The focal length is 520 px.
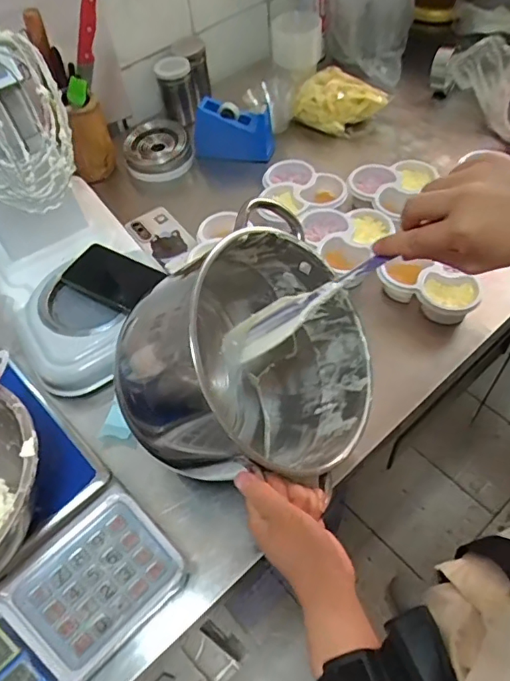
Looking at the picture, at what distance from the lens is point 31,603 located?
0.461 m

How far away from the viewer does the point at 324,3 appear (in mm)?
1031

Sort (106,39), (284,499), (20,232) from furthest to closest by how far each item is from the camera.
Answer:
1. (106,39)
2. (20,232)
3. (284,499)

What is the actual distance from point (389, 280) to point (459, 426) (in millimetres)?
845

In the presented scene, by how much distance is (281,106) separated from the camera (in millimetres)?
940

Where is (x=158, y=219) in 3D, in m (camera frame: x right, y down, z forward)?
(-0.159, -0.198, 0.851)

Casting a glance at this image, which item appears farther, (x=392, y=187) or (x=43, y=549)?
(x=392, y=187)

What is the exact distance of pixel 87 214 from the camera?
78.0 cm

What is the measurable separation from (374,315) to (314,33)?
569 millimetres

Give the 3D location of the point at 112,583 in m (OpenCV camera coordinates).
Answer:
(-0.133, 0.226, 0.483)

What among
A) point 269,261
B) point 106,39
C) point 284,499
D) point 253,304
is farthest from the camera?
point 106,39

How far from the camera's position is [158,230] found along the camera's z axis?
0.828m

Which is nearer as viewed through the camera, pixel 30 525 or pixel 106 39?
pixel 30 525

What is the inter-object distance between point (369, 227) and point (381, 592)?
868 millimetres

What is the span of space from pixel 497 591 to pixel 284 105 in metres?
0.830

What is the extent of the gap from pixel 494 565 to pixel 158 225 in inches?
25.91

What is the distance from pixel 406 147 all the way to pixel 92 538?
2.659 ft

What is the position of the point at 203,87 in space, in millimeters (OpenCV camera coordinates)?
(-101, -497, 1020)

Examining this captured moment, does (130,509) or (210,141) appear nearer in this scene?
(130,509)

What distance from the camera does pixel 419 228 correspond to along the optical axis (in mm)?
392

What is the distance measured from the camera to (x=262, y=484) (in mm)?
425

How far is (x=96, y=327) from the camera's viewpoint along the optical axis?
0.696 metres

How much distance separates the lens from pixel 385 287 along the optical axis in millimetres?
715
